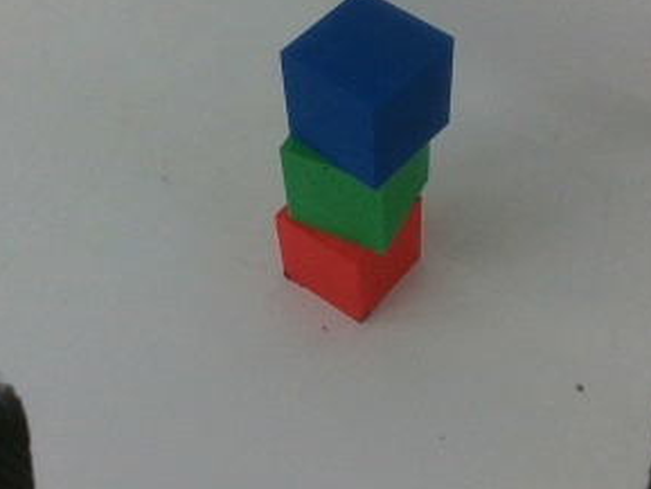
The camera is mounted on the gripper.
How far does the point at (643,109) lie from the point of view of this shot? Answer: 56.7cm
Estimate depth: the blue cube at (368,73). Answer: 38.6cm
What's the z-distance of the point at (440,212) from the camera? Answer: 53.3cm
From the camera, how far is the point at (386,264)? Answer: 48.6cm
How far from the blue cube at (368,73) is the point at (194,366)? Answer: 17.9cm
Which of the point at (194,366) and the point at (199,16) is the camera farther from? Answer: The point at (199,16)
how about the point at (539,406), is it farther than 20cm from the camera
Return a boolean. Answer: True
